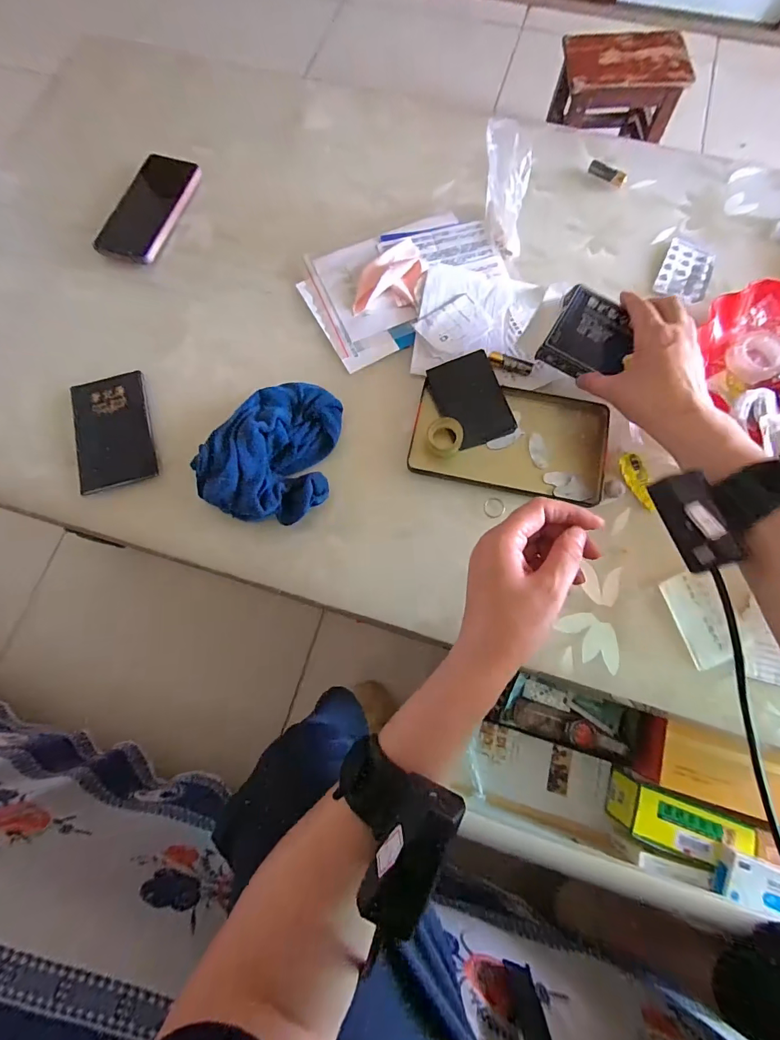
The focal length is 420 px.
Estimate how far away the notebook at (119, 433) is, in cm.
44.1
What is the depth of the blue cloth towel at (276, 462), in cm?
42.0
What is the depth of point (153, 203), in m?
0.520
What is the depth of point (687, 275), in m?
0.493
